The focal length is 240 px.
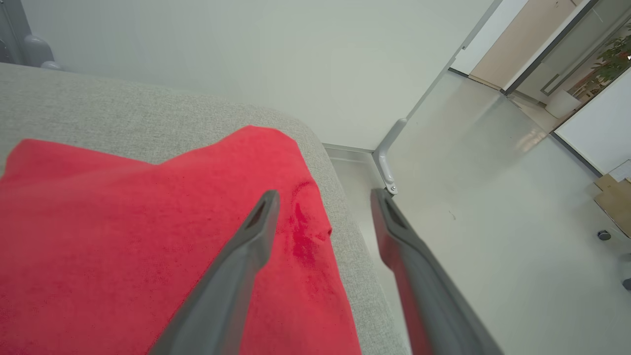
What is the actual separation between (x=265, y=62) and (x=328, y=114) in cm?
25.0

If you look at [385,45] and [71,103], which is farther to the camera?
[385,45]

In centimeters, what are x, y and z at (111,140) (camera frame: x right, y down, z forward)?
(-18.4, -3.3, 21.8)

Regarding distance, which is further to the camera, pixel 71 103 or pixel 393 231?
pixel 71 103

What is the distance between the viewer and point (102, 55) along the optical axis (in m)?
0.49

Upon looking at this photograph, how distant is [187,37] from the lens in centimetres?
51.1

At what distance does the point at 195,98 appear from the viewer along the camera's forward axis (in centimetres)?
31.1

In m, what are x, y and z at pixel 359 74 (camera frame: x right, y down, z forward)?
(0.128, -0.286, 0.681)

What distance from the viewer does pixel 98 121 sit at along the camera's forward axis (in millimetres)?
227

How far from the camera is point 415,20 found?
1.969ft

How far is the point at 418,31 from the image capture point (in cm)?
62.4

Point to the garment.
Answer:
[123,236]

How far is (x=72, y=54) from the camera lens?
0.48m

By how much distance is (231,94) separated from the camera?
63.0 centimetres

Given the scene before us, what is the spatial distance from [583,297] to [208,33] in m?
1.73

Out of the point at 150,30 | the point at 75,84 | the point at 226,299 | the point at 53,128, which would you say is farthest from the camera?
the point at 150,30

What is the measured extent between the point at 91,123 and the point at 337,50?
1.794ft

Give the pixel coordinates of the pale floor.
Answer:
[493, 222]

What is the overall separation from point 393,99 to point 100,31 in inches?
29.48
